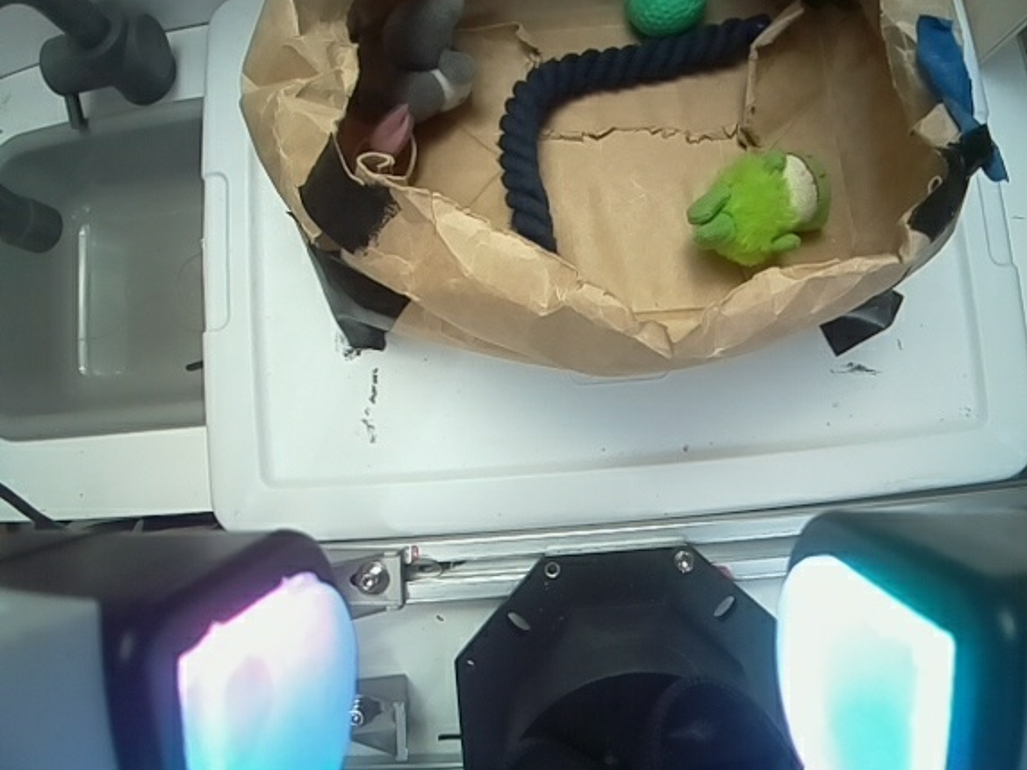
> How far should the jaws open to grab the green animal? Reply in plain English.
Width-wise, the green animal comes in at 2.3in.
> Of the green animal and the sink, which sits deeper in the scene? Reply in plain English.
Of the green animal and the sink, the more distant from the viewpoint is the sink.
> Along the viewing direction, how far away is the white lid? Reply in plain English.
Along the camera's viewing axis, the white lid is 11.2in out.
